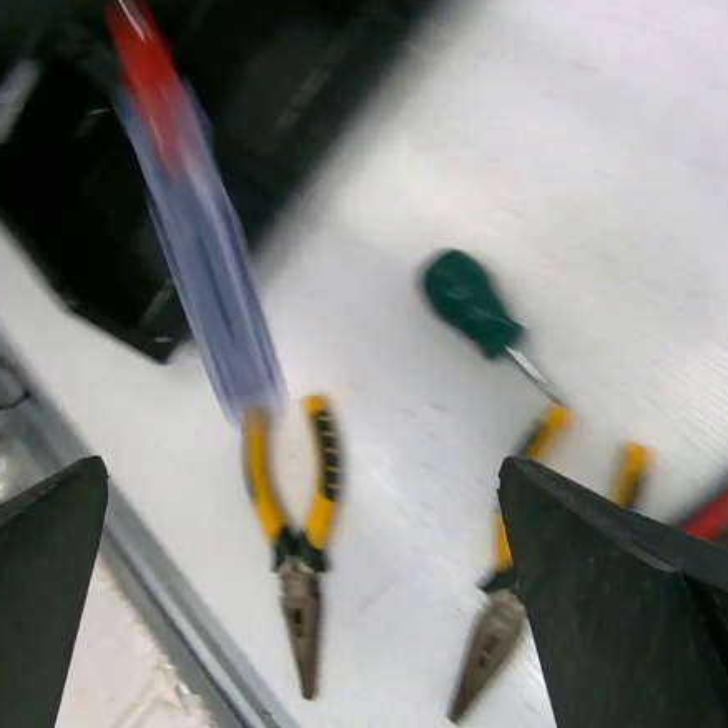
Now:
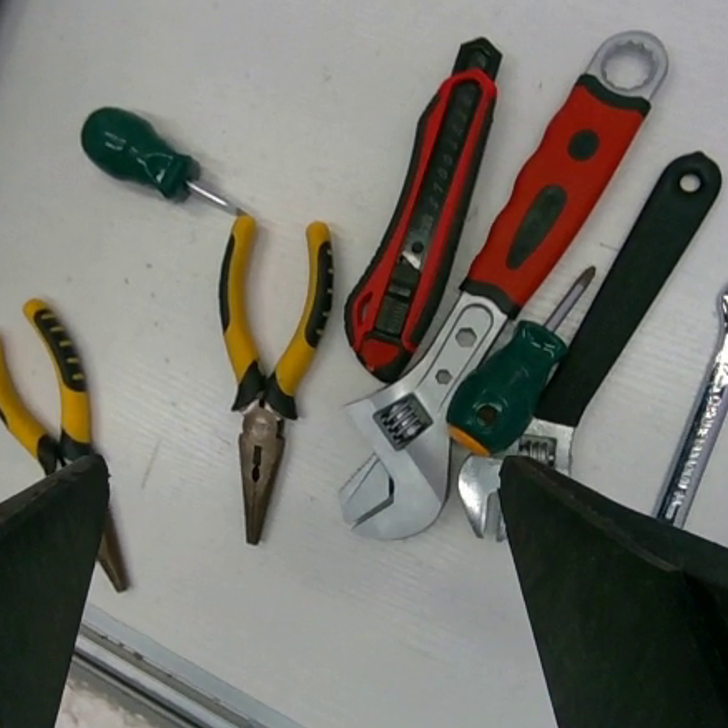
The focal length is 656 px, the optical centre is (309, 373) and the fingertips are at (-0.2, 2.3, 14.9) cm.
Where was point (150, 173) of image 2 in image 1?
[479, 330]
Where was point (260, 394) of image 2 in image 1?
[515, 590]
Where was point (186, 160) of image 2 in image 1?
[519, 329]
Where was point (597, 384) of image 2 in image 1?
out of view
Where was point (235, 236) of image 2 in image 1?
[545, 424]
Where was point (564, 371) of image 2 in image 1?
out of view
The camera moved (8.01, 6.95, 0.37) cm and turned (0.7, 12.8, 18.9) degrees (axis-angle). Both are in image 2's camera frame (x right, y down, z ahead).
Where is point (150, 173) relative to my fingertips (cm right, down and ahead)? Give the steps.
In image 1: (479, 330)
Lens distortion: small
Corrected for the turn = (479, 330) rotated by (-0.7, -12.8, -18.9) degrees = (310, 311)
Parallax in x = 310 - 150 = 160 px
Pixels from centre = 310 - 309 = 1 px
Depth = (focal length * move right - pixels from centre * move ahead) / parallax = (656 * 8.01 - 1 * 0.37) / 160 = (5254.56 - 0.37) / 160 = 5254.19 / 160 = 32.8 cm
Right of the camera = (x - centre x) * depth / focal length = (150 - 309) * 32.8 / 656 = -7.9 cm
Down from the camera = (y - centre y) * depth / focal length = (173 - 373) * 32.8 / 656 = -10.0 cm
From the fingertips = (right, down, depth) - fingertips = (-7.9, -10.0, 32.8) - (-0.2, 2.3, 14.9) = (-7.7, -12.3, 17.9) cm
Would closing now pinch that exact spot? no
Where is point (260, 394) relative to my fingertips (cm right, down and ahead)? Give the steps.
In image 1: (515, 590)
Lens distortion: small
Corrected for the turn = (515, 590) rotated by (-0.7, -12.8, -18.9) degrees = (422, 536)
Parallax in x = 422 - 260 = 162 px
Pixels from centre = 422 - 309 = 113 px
Depth = (focal length * move right - pixels from centre * move ahead) / parallax = (656 * 8.01 - 113 * 0.37) / 162 = (5254.56 - 41.81) / 162 = 5212.75 / 162 = 32.2 cm
Right of the camera = (x - centre x) * depth / focal length = (260 - 309) * 32.2 / 656 = -2.4 cm
Down from the camera = (y - centre y) * depth / focal length = (394 - 373) * 32.2 / 656 = 1.0 cm
From the fingertips = (right, down, depth) - fingertips = (-2.4, 1.0, 32.2) - (-0.2, 2.3, 14.9) = (-2.2, -1.3, 17.3) cm
Would closing now pinch that exact spot? no
